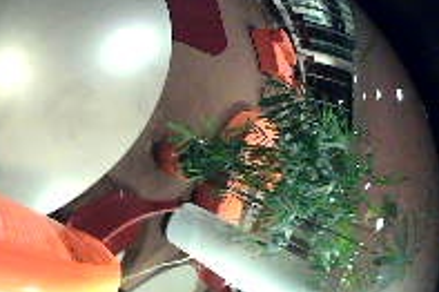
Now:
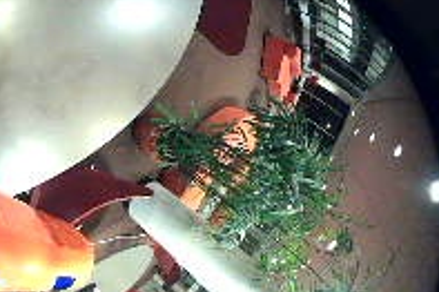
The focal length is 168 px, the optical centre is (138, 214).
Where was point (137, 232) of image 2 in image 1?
[180, 258]
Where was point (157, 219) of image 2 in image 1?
[197, 239]
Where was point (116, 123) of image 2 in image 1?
[126, 139]
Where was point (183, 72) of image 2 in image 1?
[188, 90]
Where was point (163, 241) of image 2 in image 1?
[208, 261]
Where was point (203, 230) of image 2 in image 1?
[246, 238]
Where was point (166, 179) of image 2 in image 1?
[199, 198]
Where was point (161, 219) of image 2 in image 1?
[201, 238]
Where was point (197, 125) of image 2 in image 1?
[215, 136]
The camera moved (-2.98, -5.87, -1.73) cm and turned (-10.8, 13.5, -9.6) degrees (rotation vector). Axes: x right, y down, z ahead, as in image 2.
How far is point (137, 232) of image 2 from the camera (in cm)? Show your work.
In image 1: (180, 258)
Lens distortion: small
Corrected for the turn = (180, 258) rotated by (10.8, -13.5, 9.6) degrees = (134, 227)
Shift in y = 227 − 232 = -5 px, too small to triangulate
Depth by eye ≈ 268.3 cm
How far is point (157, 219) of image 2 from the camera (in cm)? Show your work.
In image 1: (197, 239)
Lens distortion: small
Corrected for the turn = (197, 239) rotated by (10.8, -13.5, 9.6) degrees = (153, 212)
Shift in y = 212 − 219 = -7 px, too small to triangulate
Depth by eye ≈ 168.0 cm
